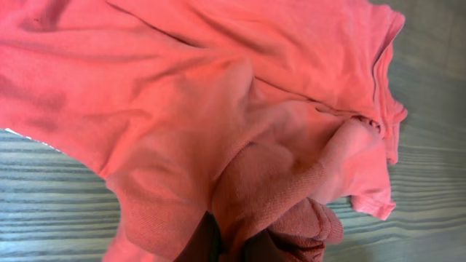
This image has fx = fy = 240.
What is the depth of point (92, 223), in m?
0.20
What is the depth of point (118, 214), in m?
0.20
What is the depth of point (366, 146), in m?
0.27
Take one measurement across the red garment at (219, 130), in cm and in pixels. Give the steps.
Physical size ~ 42.0 cm
Edge pixels: (14, 130), (397, 130)
Size in the image = 397 - 14 = 383 px
